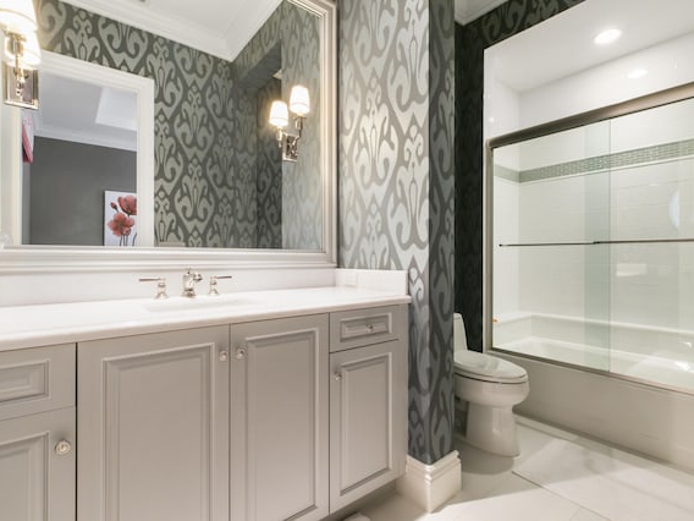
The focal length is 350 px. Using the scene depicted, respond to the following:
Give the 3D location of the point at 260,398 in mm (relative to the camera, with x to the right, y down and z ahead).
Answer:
(-263, 421, 1072)

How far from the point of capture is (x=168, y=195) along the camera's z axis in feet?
4.84

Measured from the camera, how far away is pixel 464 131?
2.51 meters

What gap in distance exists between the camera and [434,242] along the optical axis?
1.47 meters

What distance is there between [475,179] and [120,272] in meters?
2.20

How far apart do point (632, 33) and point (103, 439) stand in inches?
130

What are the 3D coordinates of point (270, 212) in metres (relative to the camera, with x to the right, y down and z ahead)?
(-0.38, -0.24, 1.76)

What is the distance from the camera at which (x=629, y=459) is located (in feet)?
5.93

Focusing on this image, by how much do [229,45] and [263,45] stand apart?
179 millimetres

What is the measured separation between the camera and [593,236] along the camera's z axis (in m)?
2.61

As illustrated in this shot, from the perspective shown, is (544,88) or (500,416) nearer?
(500,416)

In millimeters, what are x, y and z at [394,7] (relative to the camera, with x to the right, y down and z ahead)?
(214, -1144, 1589)

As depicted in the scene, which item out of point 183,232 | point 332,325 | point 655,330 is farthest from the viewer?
point 655,330

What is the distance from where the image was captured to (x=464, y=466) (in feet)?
5.81

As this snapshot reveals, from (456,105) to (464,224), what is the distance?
846mm

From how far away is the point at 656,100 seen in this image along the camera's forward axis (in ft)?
7.19

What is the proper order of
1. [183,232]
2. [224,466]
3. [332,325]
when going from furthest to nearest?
[183,232], [332,325], [224,466]

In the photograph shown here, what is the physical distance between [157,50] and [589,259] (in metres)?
2.99

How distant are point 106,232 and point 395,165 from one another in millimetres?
1207

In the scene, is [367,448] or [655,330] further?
[655,330]

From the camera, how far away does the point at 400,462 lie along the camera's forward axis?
4.84 ft

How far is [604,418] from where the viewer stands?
201 cm

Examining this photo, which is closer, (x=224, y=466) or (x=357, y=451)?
(x=224, y=466)
